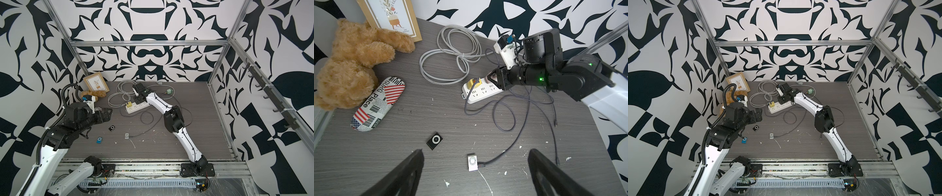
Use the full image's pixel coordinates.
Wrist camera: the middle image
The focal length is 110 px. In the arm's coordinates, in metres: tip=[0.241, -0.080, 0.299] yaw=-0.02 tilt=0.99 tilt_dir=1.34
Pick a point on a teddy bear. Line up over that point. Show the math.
Teddy bear: at (351, 68)
Going straight down, the gripper lands at: (446, 156)
Error right in the image ≈ -0.260 m
Error up in the image ≈ 0.182 m
Image right, in the arm's axes = (cos(yaw), sin(yaw)) = (cos(-0.02), sin(-0.02)) = (1.000, -0.020)
Image up, in the arm's axes = (-sin(yaw), cos(yaw)) = (0.020, 1.000)
Move = error right × image right + error up × image up = -0.260 × (1.000, -0.020) + 0.182 × (0.020, 1.000) = (-0.256, 0.187) m
New position = tip + move = (0.241, -0.080) + (-0.256, 0.187) = (-0.015, 0.107) m
Length of the move = √((-0.256)² + 0.187²) = 0.317 m
Already lined up (within 0.02 m)? 0.317 ≥ 0.02, so no
